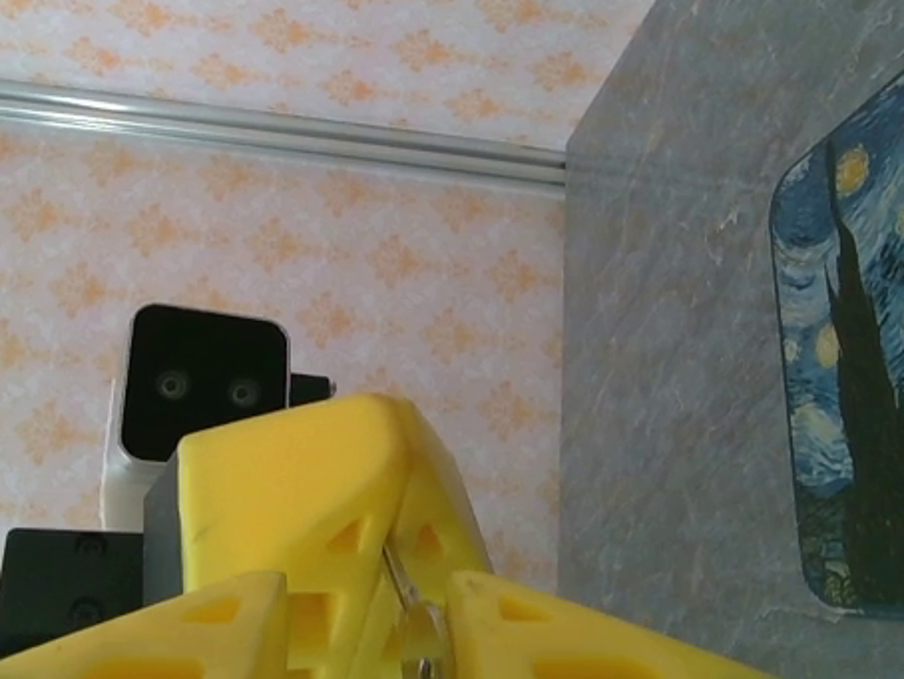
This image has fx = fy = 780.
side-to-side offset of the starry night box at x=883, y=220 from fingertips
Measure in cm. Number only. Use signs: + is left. -12.8
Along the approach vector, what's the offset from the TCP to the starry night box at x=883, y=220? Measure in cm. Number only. 11.5
